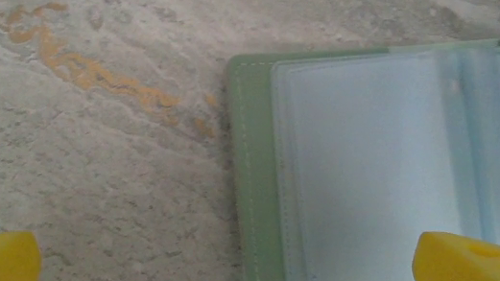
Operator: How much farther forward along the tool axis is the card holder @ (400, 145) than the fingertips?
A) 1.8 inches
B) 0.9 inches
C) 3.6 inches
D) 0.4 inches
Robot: A)
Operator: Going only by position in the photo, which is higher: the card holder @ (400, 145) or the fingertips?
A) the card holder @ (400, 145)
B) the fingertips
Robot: A)
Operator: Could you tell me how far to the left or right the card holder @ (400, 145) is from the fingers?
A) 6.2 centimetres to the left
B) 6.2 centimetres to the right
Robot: B)
